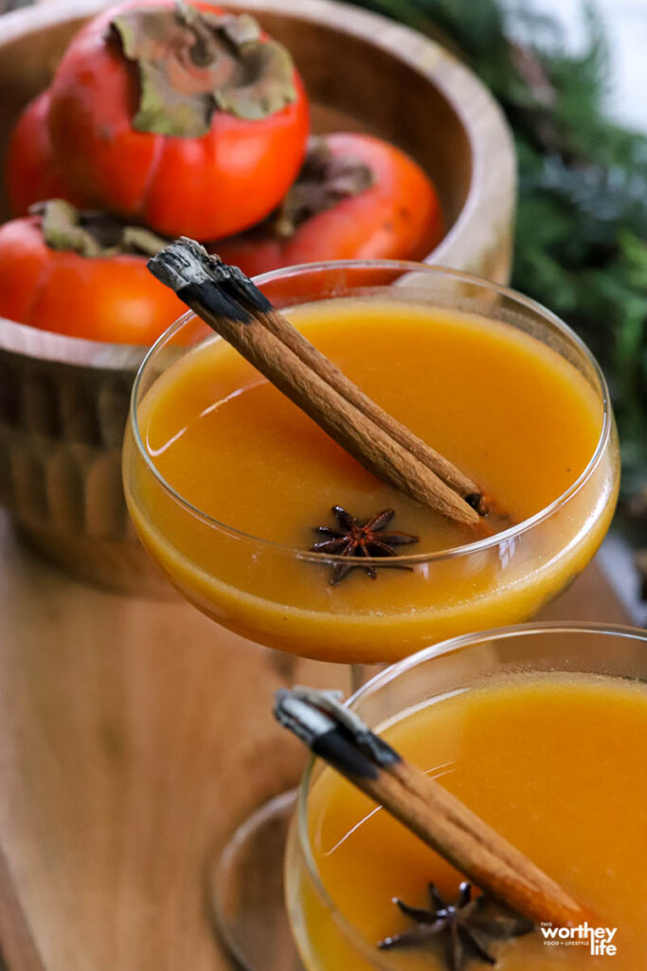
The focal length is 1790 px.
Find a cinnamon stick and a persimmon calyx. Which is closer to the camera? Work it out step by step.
Cinnamon stick: pixel (314, 382), depth ≈ 34.6 cm
Persimmon calyx: pixel (92, 232), depth ≈ 45.7 cm
Comparison: 34.6 < 45.7
Closer to the camera: cinnamon stick
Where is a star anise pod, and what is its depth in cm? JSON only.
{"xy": [360, 541], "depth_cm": 33.1}
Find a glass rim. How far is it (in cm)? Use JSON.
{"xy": [404, 558], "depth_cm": 31.7}
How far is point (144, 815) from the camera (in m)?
0.435
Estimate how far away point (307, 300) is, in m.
0.389
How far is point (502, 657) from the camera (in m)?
0.318
